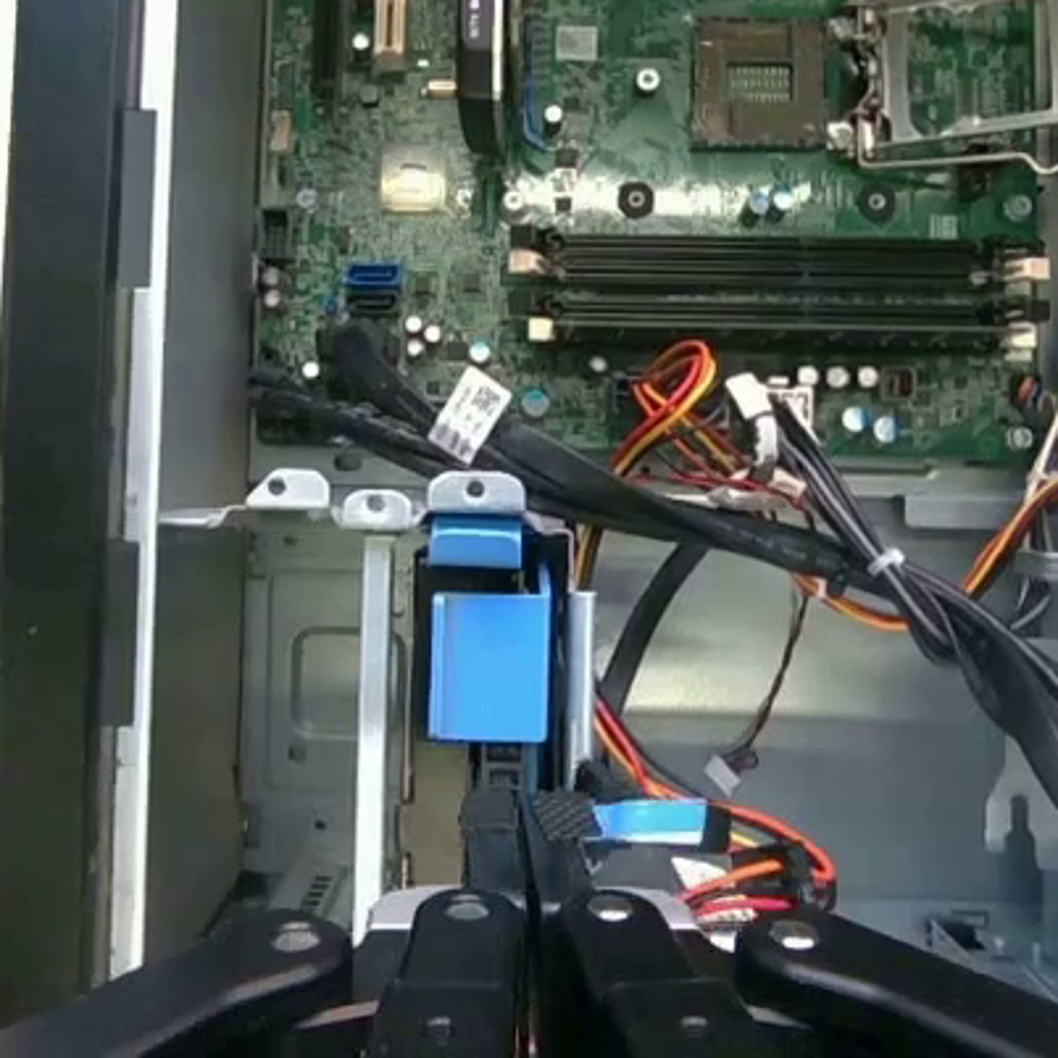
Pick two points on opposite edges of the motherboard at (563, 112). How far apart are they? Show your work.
Real span ≈ 23.3 cm
Edge pixels: (269, 101), (1032, 132)
Span in pixels = √((1032 − 269)² + (132 − 101)²) = 764 px
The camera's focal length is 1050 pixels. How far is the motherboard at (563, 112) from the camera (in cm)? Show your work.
Distance from the camera = focal length × real span / span in pixels = 1050 × 23.3 / 764 = 32.0 cm
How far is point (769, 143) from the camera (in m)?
0.325
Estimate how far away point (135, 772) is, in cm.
17.9
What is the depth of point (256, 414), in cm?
32.6
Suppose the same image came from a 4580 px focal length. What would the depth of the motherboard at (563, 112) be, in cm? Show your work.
Distance from the camera = focal length × real span / span in pixels = 4580 × 23.3 / 764 = 139.7 cm
